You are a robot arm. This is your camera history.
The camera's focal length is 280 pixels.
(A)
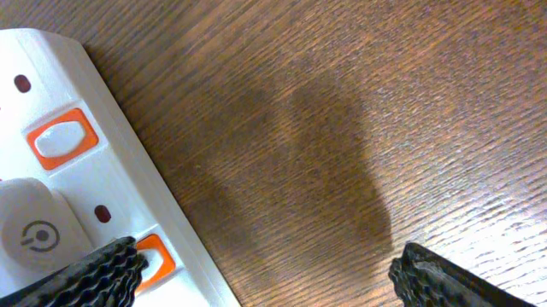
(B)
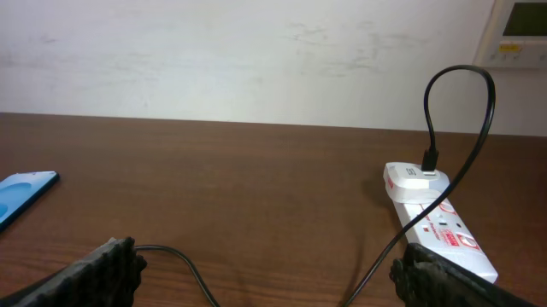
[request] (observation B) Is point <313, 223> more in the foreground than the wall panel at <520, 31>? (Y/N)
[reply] Y.
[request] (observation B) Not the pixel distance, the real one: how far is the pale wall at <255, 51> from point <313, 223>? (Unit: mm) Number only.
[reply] 368
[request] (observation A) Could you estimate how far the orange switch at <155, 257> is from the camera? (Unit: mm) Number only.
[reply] 101
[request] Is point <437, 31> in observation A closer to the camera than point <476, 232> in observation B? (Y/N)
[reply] Y.
